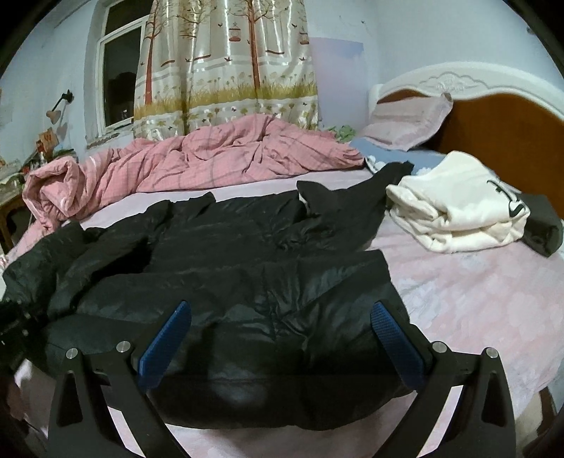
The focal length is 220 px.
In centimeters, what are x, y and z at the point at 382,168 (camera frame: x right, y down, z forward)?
(30.1, -20.7, 57.1)

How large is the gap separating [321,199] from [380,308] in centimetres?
23.8

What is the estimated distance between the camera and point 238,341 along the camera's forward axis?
128 mm

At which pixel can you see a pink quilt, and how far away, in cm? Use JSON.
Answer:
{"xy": [211, 159], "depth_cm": 69.0}

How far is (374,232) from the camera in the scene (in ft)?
1.04

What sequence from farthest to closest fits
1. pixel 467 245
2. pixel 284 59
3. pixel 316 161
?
pixel 284 59 > pixel 316 161 > pixel 467 245

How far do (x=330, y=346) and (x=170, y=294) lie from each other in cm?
13.5

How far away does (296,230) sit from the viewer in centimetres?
27.3

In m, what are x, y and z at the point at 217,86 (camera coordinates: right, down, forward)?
(-0.373, -0.890, 1.007)

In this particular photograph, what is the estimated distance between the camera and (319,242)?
260mm

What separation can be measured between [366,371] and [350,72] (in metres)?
1.65

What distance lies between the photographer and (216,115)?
112.0cm

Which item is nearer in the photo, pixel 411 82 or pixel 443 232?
pixel 443 232

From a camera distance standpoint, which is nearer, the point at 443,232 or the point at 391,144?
the point at 443,232

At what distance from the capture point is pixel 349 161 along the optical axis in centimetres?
65.5

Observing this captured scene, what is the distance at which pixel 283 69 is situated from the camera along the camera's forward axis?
101.9 cm

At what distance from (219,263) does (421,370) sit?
0.24m

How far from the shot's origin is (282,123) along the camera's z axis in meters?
0.88
